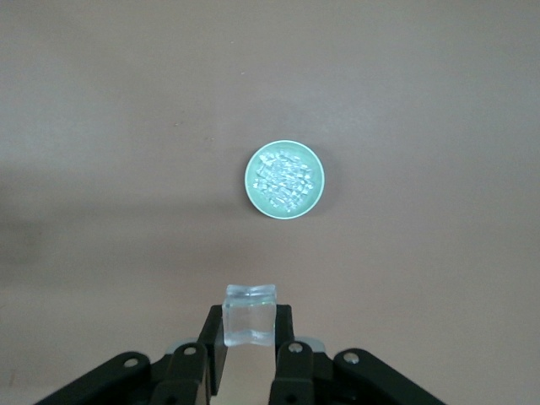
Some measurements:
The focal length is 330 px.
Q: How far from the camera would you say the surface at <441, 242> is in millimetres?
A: 628 mm.
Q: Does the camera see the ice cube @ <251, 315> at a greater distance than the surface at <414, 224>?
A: No.
